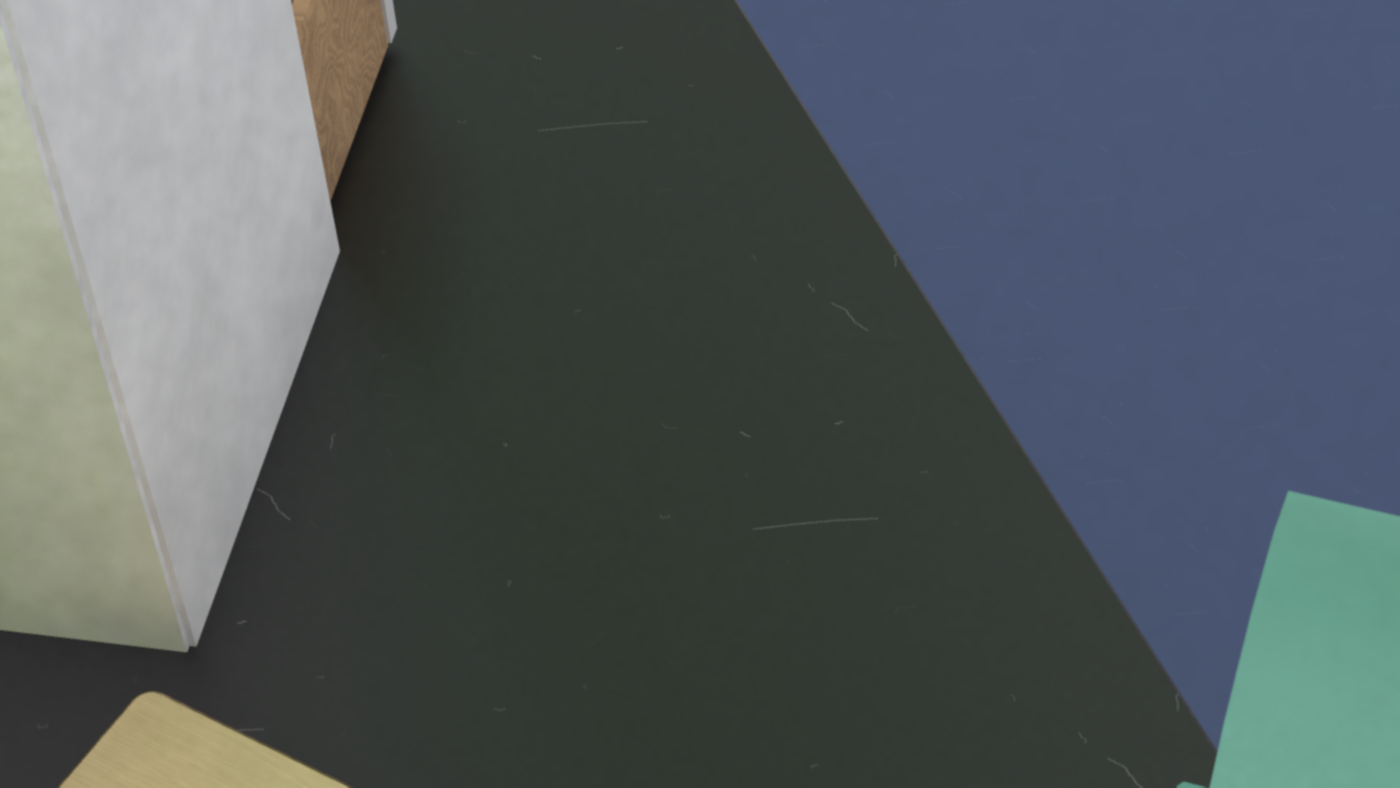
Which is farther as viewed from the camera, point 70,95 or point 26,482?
point 26,482

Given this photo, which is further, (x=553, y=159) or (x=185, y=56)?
(x=553, y=159)

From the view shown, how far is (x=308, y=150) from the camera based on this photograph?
130.6 centimetres

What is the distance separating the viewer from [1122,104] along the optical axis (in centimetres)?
279.2

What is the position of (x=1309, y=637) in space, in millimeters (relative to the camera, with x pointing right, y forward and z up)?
(132, 614, -53)

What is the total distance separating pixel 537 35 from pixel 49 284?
1.561 ft

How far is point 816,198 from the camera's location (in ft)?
4.544

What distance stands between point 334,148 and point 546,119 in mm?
112

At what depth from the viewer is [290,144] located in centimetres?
127.8

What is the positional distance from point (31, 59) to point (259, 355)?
308 millimetres

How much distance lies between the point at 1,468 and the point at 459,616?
8.13 inches

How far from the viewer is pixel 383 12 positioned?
1448mm

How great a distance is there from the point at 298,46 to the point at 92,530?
25.1cm

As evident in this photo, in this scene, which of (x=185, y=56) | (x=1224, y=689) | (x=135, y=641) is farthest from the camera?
(x=1224, y=689)

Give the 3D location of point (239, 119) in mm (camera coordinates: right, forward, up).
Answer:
(-196, 1203, 117)

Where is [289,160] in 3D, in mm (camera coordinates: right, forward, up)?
(-186, 1279, 106)

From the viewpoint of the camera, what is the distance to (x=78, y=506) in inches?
45.30

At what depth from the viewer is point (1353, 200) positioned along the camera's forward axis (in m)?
2.690

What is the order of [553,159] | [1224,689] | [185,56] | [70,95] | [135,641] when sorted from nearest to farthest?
[70,95]
[185,56]
[135,641]
[553,159]
[1224,689]

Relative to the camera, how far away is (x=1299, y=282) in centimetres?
262.1

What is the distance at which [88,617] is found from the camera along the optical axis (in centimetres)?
120.9

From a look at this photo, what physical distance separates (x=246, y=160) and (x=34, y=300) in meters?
0.181
